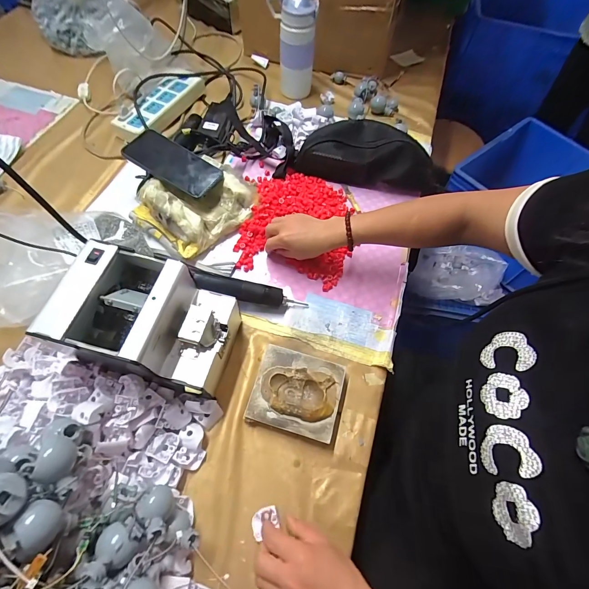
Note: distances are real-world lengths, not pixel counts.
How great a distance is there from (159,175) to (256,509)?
0.53m

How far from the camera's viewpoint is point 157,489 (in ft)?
1.11

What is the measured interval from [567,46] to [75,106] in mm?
2039

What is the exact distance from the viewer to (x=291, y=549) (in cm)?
32.6

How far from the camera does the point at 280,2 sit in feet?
2.42

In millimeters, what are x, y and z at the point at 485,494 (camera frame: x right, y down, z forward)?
(134, 140, 223)

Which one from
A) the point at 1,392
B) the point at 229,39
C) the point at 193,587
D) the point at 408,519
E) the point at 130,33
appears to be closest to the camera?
the point at 193,587

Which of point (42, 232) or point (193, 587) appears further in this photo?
point (42, 232)

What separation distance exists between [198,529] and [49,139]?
0.86 metres

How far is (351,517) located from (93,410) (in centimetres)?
33.3

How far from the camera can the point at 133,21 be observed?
77.7cm

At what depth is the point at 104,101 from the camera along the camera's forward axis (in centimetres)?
86.9

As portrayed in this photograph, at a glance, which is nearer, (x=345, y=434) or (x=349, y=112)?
(x=345, y=434)

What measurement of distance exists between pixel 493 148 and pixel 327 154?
2.553ft

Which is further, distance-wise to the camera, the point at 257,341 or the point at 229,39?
the point at 229,39

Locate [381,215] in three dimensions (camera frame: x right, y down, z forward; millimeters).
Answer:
(129, -118, 473)

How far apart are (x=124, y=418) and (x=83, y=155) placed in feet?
2.01

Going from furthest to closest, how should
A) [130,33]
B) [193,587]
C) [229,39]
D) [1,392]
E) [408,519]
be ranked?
[229,39] > [130,33] > [408,519] > [1,392] > [193,587]

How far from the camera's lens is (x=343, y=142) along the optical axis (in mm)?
641

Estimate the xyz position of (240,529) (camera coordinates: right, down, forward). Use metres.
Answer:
(-0.065, 0.281, 0.381)

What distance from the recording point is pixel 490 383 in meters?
0.25

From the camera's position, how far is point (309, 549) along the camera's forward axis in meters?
0.33

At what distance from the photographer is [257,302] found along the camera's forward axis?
1.629 feet
